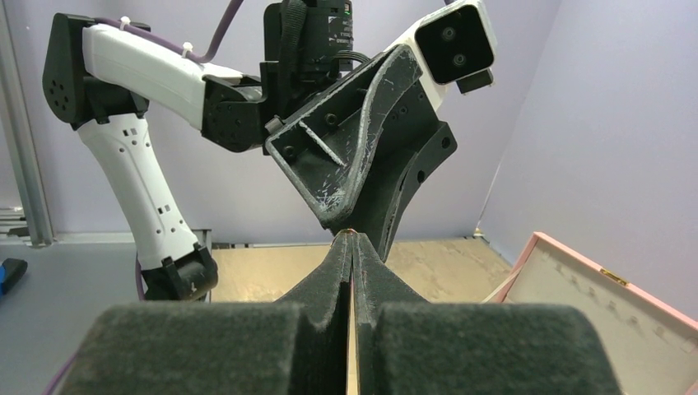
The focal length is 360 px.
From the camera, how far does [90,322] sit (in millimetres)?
532

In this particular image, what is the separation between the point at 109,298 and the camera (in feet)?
1.901

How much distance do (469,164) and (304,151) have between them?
2.692 ft

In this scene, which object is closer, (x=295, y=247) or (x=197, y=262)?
(x=197, y=262)

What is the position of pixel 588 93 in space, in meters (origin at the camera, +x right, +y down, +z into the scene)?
(0.486, -0.230, 0.738)

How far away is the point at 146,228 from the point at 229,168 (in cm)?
31.7

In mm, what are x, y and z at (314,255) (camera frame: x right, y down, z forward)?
(-91, 116, 797)

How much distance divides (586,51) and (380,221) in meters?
0.808

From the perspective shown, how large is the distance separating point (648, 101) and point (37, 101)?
106.5 centimetres

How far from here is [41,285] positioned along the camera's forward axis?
580mm

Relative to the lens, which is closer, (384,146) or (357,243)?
(357,243)

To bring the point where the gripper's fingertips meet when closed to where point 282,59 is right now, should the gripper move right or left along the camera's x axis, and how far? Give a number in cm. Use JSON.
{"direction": "left", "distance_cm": 5.4}

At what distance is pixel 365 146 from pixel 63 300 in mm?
635

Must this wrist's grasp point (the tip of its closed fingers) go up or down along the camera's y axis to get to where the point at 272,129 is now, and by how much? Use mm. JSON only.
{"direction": "up", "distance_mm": 60}

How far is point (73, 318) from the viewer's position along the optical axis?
20.98 inches

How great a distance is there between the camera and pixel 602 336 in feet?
1.485

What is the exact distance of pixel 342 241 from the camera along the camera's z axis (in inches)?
5.12

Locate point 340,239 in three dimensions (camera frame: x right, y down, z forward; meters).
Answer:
(-0.006, 0.013, 0.134)

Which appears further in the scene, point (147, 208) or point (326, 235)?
point (326, 235)

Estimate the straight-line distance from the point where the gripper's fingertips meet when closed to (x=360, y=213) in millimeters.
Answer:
40

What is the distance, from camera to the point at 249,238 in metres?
0.839

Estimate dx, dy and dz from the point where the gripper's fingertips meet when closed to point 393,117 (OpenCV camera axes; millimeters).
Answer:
(25, -69, 74)

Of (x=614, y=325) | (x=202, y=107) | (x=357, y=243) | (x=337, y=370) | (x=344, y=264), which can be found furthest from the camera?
(x=614, y=325)

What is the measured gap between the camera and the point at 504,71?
0.843 meters

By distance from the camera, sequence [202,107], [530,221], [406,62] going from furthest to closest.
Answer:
[530,221] → [202,107] → [406,62]

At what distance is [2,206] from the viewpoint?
679 mm
